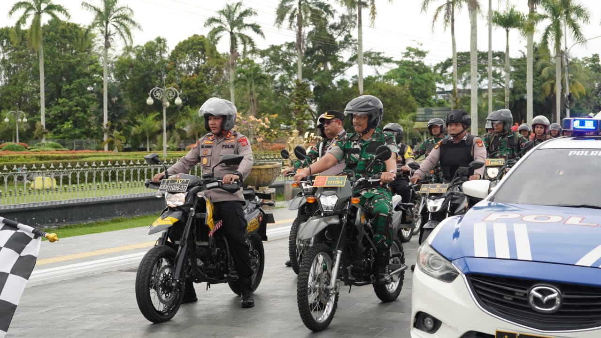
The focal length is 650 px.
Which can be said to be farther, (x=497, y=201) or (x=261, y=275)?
(x=261, y=275)

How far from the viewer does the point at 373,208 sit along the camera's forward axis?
579 centimetres

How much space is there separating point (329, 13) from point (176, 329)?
47.6 meters

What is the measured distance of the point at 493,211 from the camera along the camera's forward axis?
14.3 ft

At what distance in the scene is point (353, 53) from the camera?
61.9m

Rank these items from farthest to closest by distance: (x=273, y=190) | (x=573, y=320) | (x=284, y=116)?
(x=284, y=116) → (x=273, y=190) → (x=573, y=320)

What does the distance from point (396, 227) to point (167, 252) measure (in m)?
2.14

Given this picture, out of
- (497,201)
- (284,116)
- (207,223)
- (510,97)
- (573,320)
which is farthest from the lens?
(510,97)

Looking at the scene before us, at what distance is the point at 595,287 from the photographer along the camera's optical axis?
11.0 ft

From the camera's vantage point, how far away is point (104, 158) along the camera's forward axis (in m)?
27.1

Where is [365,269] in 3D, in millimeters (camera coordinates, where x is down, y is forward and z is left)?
(899, 5805, -576)

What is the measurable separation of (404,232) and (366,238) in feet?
17.0

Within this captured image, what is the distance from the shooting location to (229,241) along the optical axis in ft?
20.0

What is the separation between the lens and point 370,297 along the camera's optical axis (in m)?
6.64

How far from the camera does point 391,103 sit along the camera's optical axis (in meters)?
59.4

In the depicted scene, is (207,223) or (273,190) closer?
(207,223)

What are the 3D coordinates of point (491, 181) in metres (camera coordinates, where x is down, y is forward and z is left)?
(0.20, 10.30, -3.03)

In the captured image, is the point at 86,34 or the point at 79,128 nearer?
the point at 86,34

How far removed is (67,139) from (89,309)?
5992 centimetres

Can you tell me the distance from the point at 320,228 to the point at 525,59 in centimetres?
7358

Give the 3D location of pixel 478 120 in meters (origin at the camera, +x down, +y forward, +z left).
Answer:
(-4.72, 63.69, -17.46)

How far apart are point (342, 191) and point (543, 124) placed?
863 centimetres

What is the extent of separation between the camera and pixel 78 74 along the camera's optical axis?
6519cm
